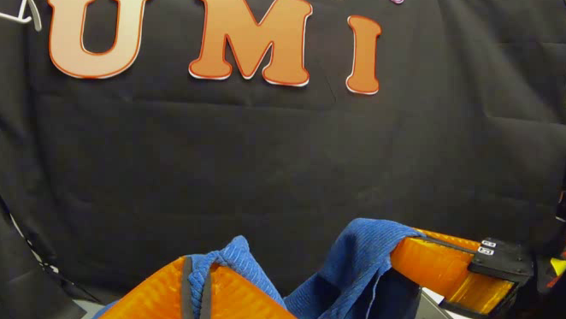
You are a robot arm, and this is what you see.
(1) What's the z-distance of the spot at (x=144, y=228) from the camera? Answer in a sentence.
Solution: The spot at (x=144, y=228) lies at roughly 0.775 m from the camera.
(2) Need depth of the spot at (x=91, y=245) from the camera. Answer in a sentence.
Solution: Seen from the camera, the spot at (x=91, y=245) lies at a depth of 0.744 m.
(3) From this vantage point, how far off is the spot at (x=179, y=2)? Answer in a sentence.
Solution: The image puts the spot at (x=179, y=2) at a depth of 0.597 m.
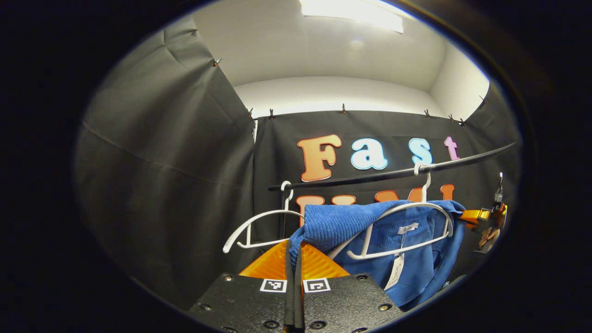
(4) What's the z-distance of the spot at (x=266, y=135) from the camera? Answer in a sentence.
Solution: The spot at (x=266, y=135) lies at roughly 1.105 m from the camera.
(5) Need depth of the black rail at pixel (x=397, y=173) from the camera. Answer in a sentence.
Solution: Seen from the camera, the black rail at pixel (x=397, y=173) lies at a depth of 0.255 m.
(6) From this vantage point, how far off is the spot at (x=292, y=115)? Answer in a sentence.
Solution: The image puts the spot at (x=292, y=115) at a depth of 1.137 m.
